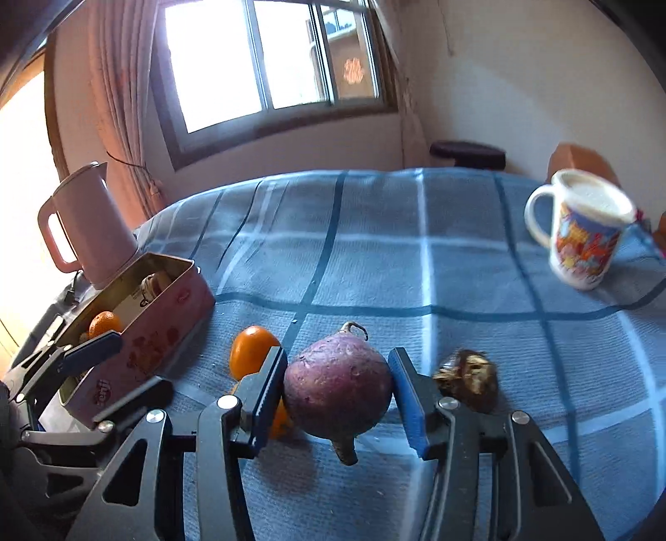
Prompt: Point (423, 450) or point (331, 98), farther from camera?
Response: Point (331, 98).

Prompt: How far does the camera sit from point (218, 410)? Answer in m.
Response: About 0.070 metres.

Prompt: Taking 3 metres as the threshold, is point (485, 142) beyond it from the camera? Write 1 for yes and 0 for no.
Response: 0

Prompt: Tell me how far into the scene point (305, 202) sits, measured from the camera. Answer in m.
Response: About 0.317 metres.

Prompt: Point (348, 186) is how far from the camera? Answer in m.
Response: About 0.311 metres.

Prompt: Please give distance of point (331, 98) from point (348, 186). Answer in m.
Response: About 1.605 metres.

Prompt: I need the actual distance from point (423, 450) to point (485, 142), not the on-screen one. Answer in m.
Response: About 2.441 metres.

